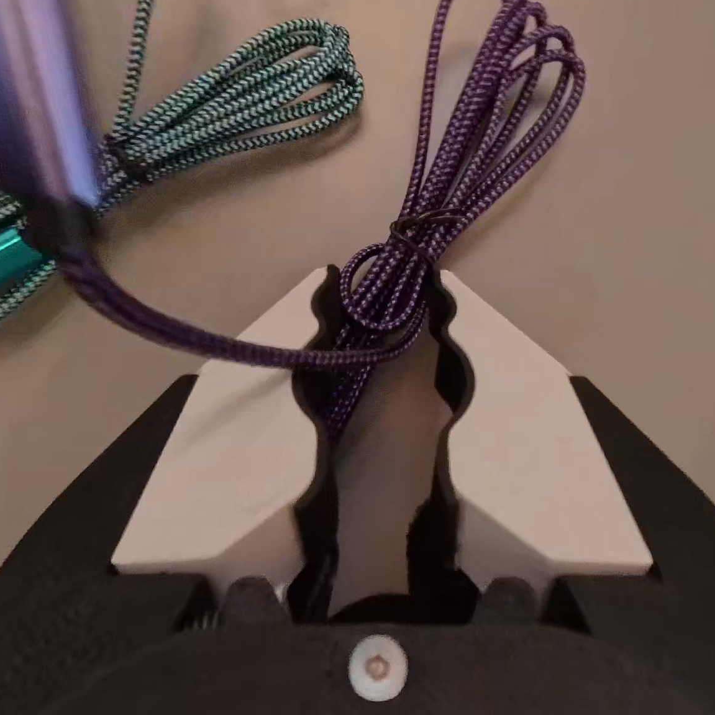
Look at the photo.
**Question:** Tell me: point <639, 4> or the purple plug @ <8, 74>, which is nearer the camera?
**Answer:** I'd say the purple plug @ <8, 74>.

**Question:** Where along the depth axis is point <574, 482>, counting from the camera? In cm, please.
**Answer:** Roughly 7.3 cm from the viewpoint.

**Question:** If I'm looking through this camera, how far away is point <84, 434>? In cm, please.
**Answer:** Close to 16.2 cm.

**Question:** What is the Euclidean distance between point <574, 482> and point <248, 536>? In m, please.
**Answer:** Around 0.046 m.

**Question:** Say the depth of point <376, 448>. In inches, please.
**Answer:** The camera is 6.2 in from point <376, 448>.

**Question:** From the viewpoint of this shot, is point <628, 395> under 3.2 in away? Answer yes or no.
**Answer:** No.

